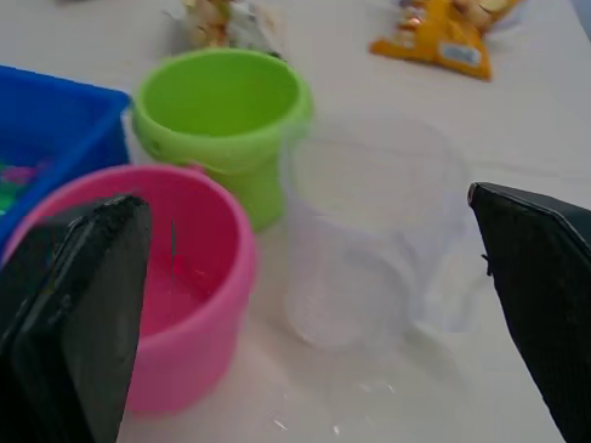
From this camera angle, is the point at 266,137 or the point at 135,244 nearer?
the point at 135,244

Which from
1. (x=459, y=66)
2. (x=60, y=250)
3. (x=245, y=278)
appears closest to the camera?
(x=60, y=250)

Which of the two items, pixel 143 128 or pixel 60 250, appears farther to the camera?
pixel 143 128

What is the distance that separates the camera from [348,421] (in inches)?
10.50

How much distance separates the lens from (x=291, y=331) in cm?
29.5

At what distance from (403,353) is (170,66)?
24.1 cm

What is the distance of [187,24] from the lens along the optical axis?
495 millimetres

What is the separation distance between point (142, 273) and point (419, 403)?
0.227 m

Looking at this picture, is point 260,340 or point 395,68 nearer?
point 260,340

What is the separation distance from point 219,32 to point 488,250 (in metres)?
0.459

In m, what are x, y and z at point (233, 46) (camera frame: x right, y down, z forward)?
(-0.066, -0.188, 0.500)

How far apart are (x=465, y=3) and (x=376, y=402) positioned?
436 millimetres

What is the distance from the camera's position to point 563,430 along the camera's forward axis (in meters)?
0.073

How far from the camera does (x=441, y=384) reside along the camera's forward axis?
281mm

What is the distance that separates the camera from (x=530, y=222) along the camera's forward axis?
0.077 metres

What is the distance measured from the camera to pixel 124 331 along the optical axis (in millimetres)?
78

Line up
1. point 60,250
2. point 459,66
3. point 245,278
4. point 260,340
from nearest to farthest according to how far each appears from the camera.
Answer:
point 60,250 < point 245,278 < point 260,340 < point 459,66

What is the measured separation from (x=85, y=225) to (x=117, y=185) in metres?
0.195

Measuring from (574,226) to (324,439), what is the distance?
0.224 m

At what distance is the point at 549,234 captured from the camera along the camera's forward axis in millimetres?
72

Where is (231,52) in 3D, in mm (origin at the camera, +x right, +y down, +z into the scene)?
(-46, -122, 337)

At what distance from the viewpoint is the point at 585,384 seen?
67 mm

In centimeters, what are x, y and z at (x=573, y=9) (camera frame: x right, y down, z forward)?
(39.1, -29.9, 65.2)
